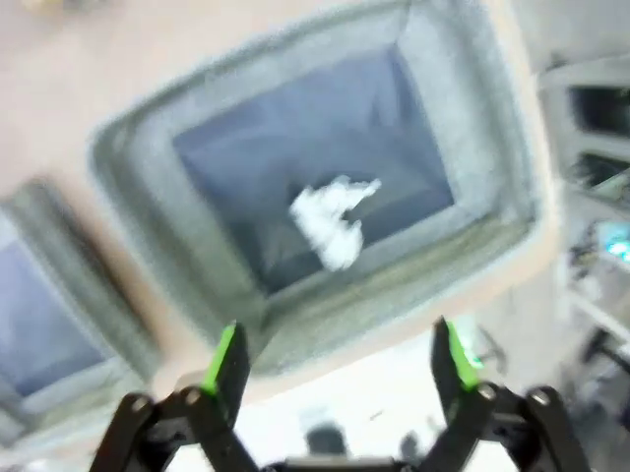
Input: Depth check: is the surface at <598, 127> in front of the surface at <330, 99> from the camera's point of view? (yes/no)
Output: no
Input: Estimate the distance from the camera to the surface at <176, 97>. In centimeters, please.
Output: 23.3 centimeters
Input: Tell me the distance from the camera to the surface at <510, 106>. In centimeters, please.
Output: 22.9 centimeters
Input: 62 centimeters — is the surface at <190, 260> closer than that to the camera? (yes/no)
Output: yes
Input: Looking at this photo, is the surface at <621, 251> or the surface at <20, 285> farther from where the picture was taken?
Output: the surface at <621, 251>
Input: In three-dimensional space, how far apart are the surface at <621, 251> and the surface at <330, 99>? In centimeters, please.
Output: 205.9 centimeters
